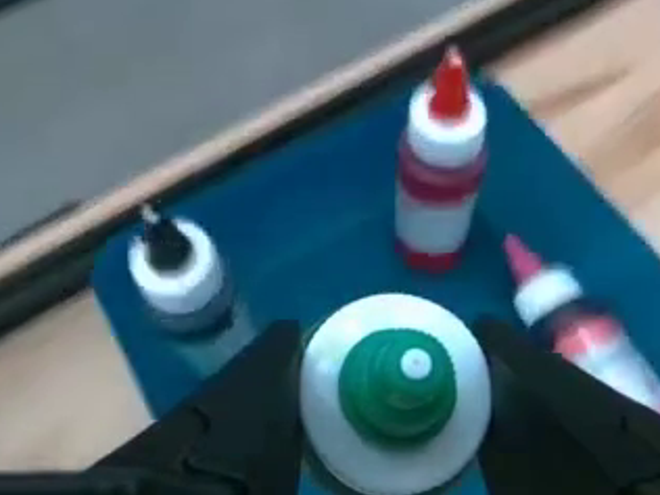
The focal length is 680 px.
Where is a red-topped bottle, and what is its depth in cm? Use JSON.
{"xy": [441, 151], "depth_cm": 24.4}
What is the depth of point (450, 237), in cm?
29.1
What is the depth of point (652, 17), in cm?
39.6
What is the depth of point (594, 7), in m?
0.40
